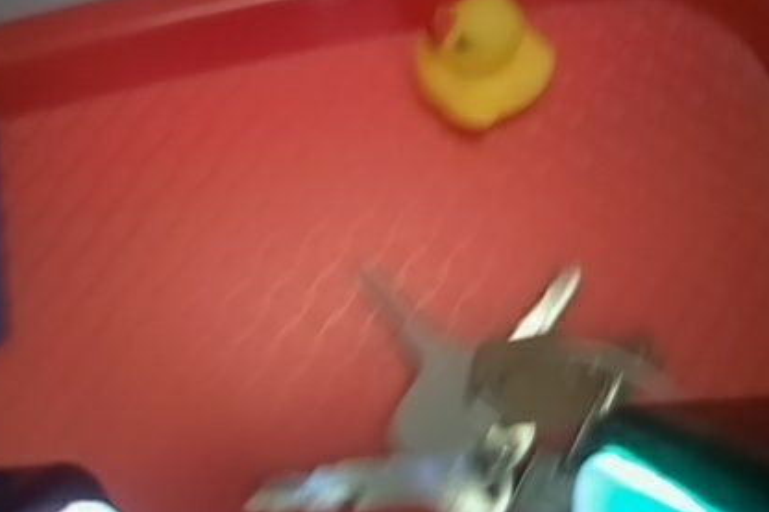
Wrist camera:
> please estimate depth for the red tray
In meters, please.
0.160
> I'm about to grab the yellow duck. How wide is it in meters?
0.030
